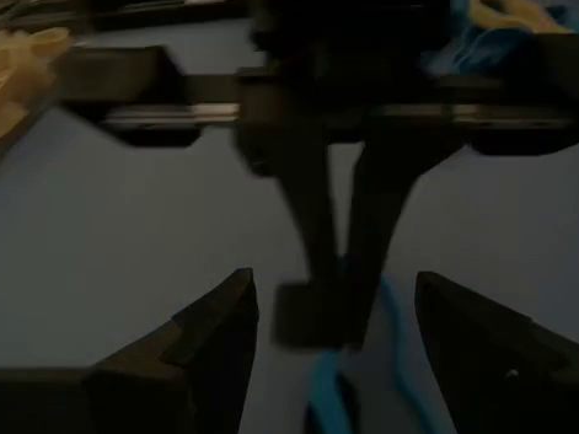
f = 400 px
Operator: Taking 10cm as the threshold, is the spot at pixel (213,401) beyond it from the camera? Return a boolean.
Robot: false
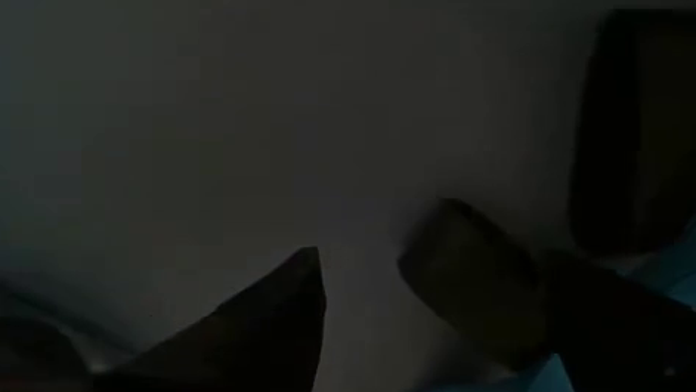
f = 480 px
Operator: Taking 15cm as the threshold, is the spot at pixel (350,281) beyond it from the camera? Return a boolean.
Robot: false
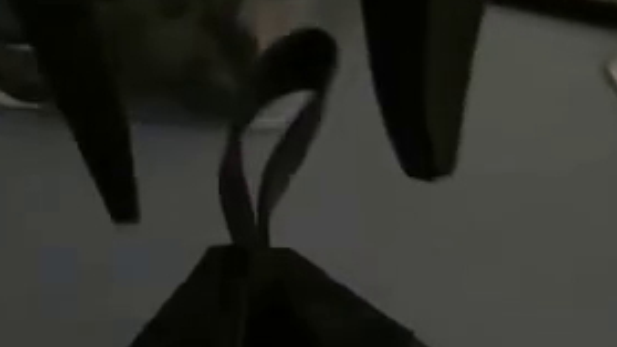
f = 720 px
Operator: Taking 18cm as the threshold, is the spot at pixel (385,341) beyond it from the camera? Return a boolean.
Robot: false
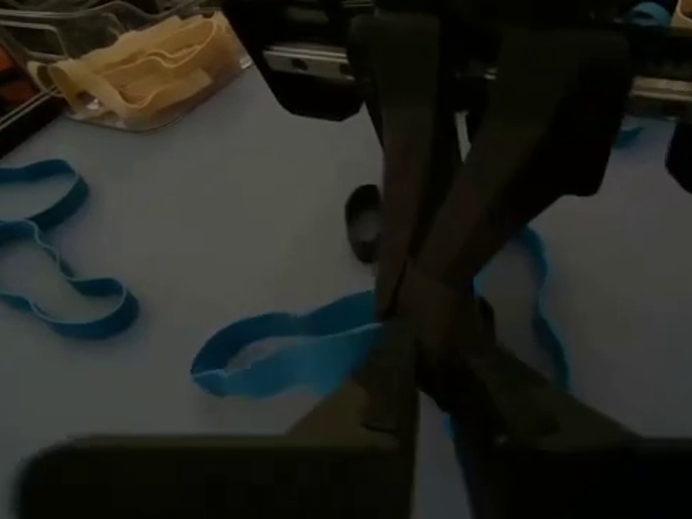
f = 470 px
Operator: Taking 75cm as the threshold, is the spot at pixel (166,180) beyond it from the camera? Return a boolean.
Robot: false
